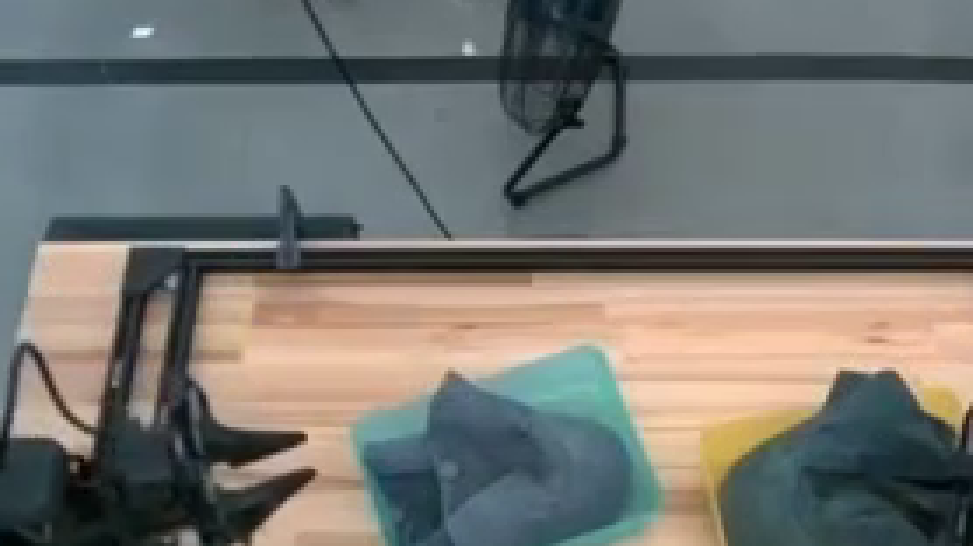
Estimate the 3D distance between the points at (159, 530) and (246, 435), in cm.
9.5
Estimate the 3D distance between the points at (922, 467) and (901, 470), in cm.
1.6
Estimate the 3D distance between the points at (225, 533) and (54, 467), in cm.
12.6
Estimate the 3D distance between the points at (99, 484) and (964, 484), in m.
0.66
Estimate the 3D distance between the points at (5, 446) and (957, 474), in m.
0.70
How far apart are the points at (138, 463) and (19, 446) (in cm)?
7.9
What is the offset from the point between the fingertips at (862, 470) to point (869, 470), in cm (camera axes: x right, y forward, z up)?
0.4, -0.7, 0.0
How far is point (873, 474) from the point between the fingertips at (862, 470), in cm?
1.1
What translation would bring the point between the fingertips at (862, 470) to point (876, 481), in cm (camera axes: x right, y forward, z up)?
0.9, -0.9, -0.8
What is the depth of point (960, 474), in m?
0.87
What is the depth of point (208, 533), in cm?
81.6
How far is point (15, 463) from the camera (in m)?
0.76
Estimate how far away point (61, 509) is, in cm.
77.9
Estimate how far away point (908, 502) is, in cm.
88.6
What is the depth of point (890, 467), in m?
0.88
